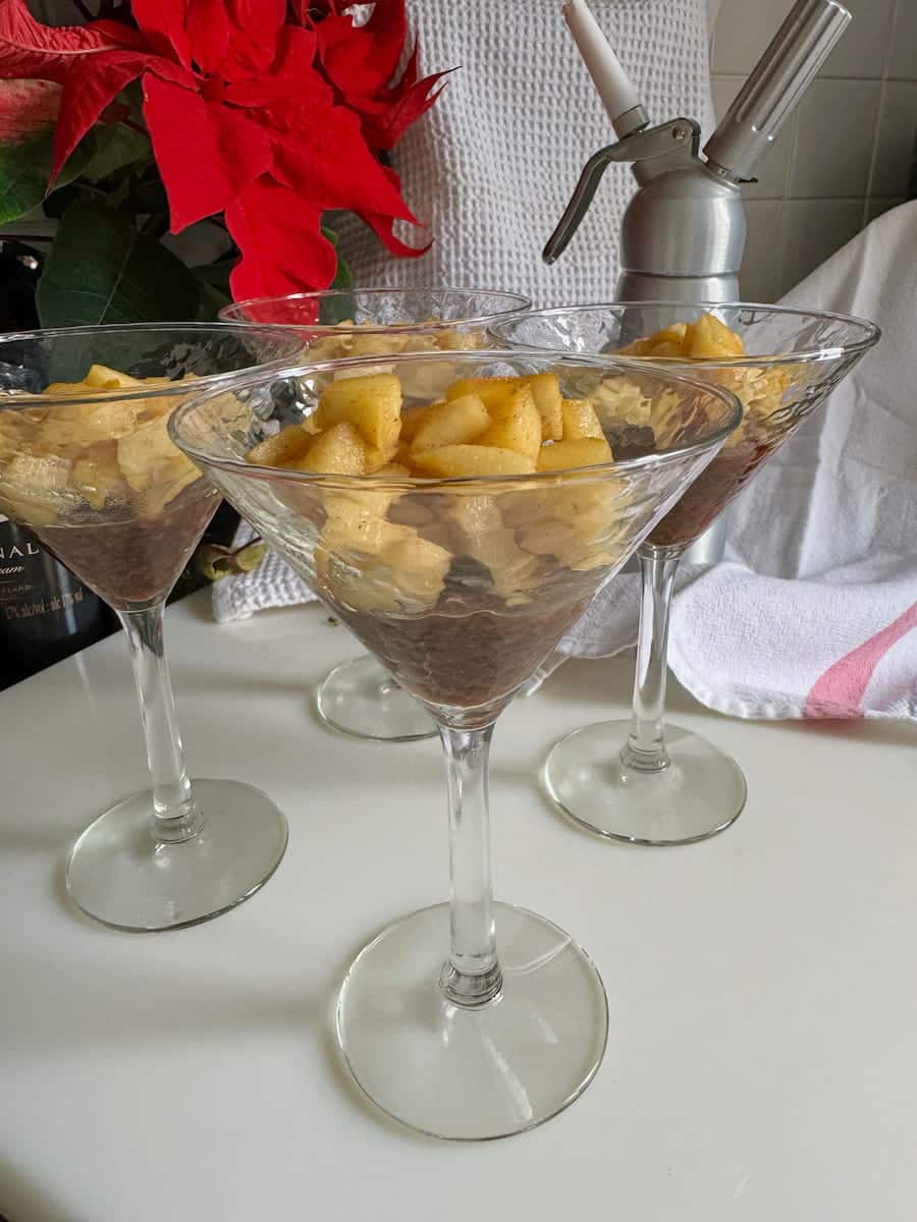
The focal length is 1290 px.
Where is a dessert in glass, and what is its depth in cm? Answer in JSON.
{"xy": [459, 637], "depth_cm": 27.4}
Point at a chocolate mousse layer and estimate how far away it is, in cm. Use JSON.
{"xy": [467, 646], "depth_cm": 27.7}
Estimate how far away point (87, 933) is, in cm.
35.1
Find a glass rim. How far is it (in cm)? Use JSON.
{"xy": [452, 481], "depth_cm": 23.2}
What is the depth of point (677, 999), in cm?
32.2
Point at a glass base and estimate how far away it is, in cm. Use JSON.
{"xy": [472, 1044], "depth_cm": 32.6}
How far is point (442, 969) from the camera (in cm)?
34.4
